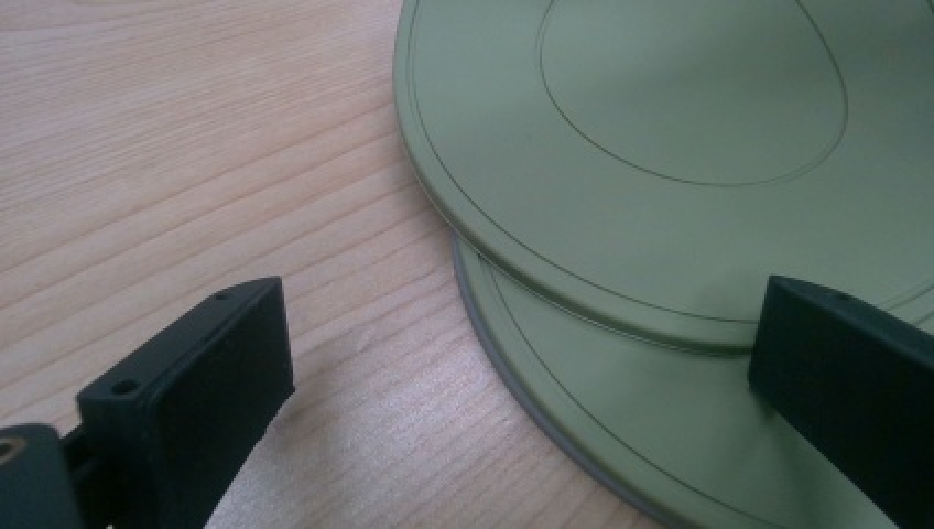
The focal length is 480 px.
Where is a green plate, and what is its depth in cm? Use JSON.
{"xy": [646, 408], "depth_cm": 9.3}
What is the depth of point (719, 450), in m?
0.081
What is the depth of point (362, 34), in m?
0.161
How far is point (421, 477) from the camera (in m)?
0.098
